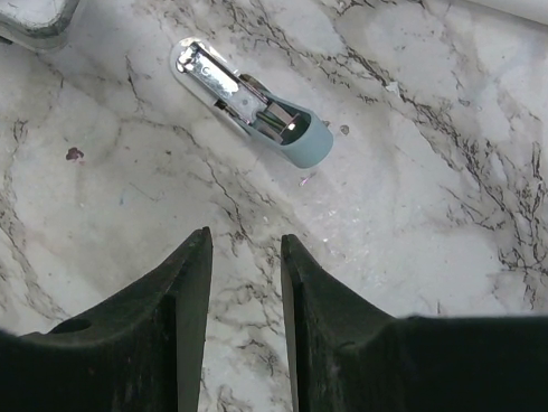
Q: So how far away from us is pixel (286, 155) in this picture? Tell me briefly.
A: The camera is 190 mm from pixel (286, 155).
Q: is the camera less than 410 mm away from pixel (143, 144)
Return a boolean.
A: True
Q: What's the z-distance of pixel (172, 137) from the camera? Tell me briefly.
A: Roughly 248 mm from the viewpoint.
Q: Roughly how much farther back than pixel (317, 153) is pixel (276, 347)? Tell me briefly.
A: My estimate is 72 mm.
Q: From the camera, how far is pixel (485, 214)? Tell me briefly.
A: I'd say 264 mm.
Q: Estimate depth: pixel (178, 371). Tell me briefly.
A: The depth is 99 mm.
